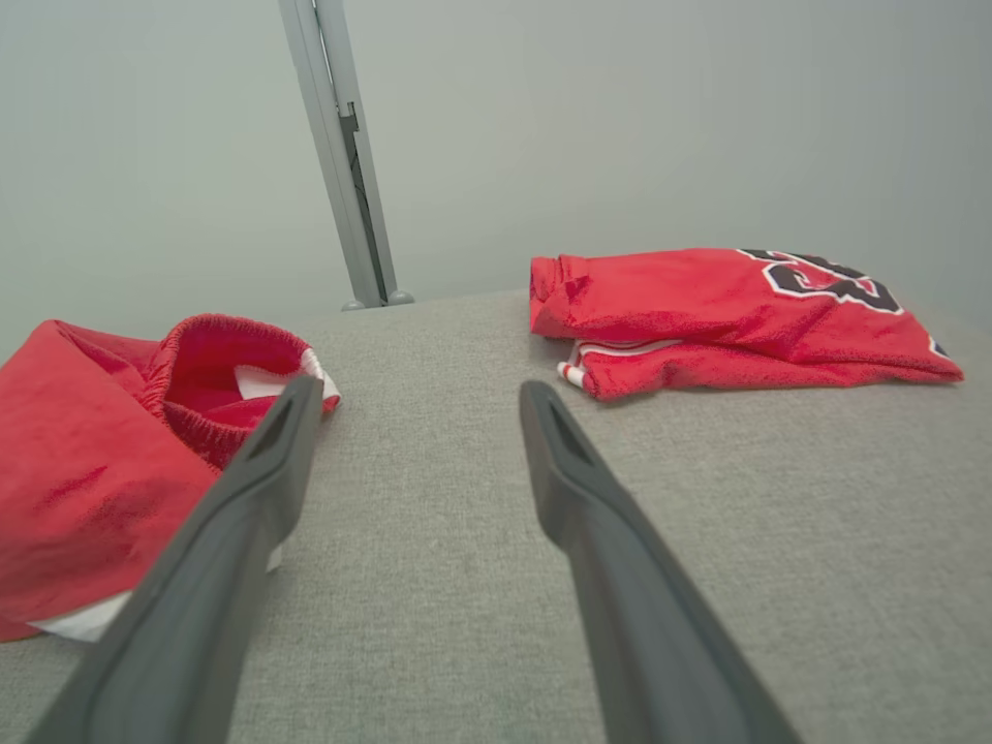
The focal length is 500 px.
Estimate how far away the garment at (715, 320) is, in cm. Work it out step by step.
Actual span ≈ 21.1 cm
Endpoints: (532, 330), (905, 310)
Apparent span = √((905 - 532)² + (330 - 310)²) = 374 px
Depth = focal length × actual span / apparent span = 500 × 21.1 / 374 = 28.2 cm
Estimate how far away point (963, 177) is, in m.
0.603
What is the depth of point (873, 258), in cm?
67.0
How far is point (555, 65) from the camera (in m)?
0.575
